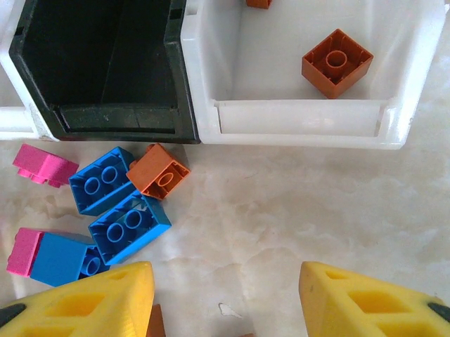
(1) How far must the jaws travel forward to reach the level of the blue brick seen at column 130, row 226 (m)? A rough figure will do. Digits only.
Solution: 0.09
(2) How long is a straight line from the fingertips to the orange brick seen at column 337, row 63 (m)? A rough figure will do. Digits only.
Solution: 0.16
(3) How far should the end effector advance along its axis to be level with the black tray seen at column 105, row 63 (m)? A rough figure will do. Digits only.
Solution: 0.20
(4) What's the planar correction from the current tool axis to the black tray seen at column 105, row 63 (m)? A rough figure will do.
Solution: left by 0.11, up by 0.05
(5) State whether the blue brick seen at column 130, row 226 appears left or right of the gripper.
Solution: left
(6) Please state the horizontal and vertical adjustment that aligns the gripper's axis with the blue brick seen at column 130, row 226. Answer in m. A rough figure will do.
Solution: left by 0.07, down by 0.04
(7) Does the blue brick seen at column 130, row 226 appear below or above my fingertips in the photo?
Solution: above
